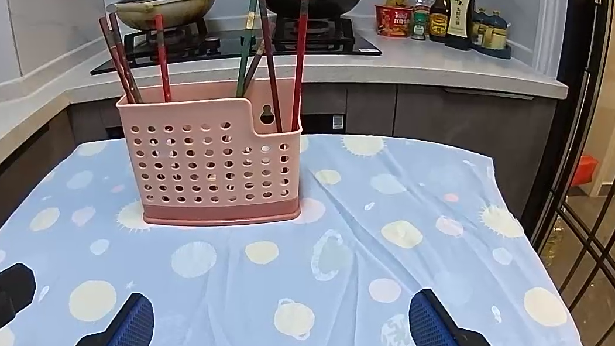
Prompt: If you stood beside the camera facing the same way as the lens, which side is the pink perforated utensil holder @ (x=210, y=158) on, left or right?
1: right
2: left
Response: 2: left

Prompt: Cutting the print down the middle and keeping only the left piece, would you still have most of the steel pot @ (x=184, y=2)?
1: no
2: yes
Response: 2: yes

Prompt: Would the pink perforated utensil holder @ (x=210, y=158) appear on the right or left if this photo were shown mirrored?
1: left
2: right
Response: 2: right

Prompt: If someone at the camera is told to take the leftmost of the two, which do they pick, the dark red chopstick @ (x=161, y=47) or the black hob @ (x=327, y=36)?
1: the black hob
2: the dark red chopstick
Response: 2: the dark red chopstick

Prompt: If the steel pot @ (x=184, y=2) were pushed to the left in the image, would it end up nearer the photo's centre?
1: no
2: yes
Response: 1: no

